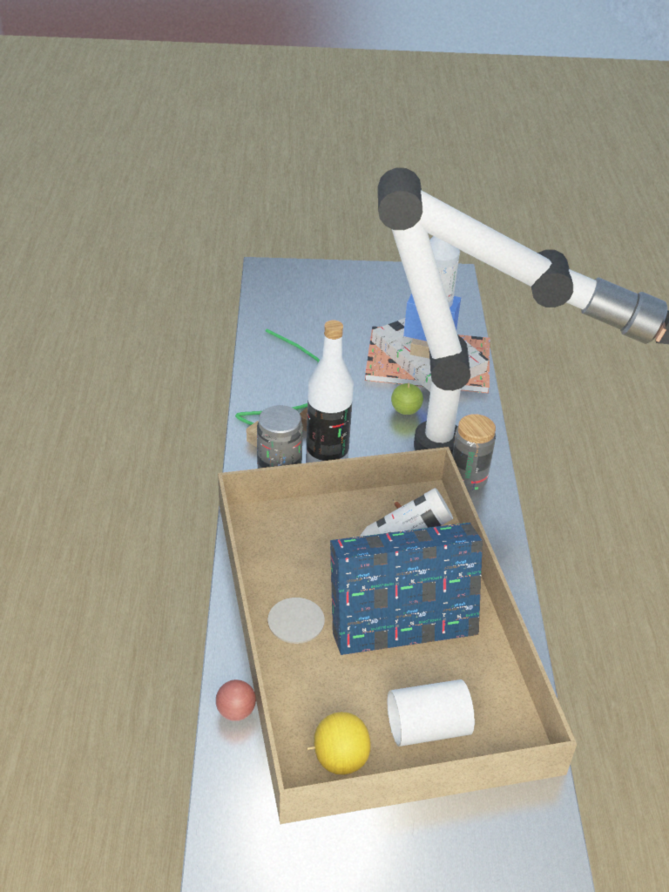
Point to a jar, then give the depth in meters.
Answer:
[279,437], 1.827 meters

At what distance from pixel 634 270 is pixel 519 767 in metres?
3.152

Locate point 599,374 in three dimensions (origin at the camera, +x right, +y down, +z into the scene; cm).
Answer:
(91.4, -24.8, 374.3)

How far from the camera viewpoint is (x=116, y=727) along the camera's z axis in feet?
8.578

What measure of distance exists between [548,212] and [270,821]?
3607mm

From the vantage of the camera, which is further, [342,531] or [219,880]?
[342,531]

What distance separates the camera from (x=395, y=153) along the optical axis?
4.902 meters

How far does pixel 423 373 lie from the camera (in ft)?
6.835

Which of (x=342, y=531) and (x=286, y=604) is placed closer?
(x=286, y=604)

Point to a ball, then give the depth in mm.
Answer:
(235, 699), 1501 mm

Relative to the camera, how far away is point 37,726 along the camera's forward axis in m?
2.607

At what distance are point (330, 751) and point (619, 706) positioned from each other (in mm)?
1502

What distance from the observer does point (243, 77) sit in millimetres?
5444

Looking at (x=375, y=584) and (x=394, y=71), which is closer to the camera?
(x=375, y=584)

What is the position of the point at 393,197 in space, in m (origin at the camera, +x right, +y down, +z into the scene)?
(0.087, -0.369, 1.611)

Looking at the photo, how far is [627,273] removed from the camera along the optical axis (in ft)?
13.879

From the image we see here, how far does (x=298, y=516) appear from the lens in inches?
72.34

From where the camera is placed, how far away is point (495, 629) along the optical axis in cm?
167.5

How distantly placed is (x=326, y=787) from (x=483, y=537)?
0.511m
